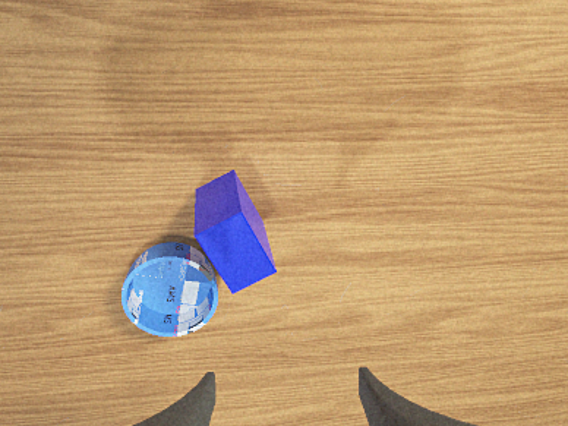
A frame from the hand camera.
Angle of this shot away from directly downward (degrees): 25
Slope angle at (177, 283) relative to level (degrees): 0
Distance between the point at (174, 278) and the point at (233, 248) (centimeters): 8.4
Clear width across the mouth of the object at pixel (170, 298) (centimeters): 5.0
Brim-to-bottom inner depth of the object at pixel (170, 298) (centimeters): 1.8
